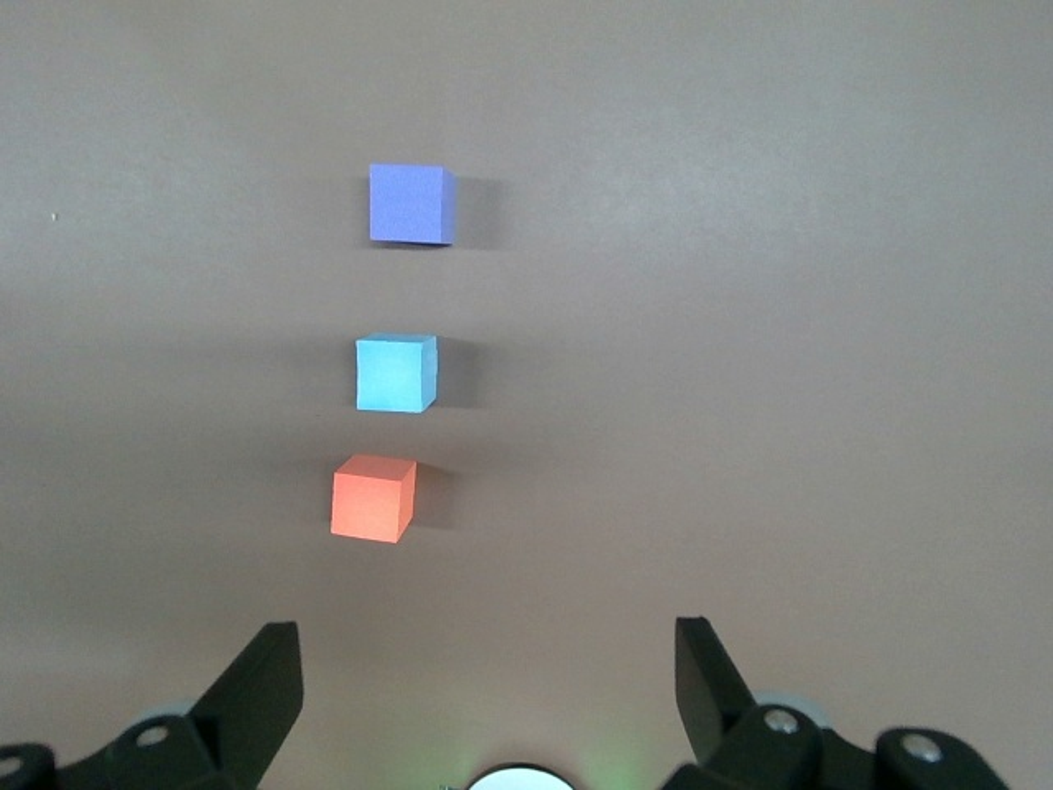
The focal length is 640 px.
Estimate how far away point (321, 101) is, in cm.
55.7
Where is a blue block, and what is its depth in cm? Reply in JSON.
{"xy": [412, 196], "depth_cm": 51.5}
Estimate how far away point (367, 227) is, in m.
0.58
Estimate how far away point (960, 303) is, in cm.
56.2
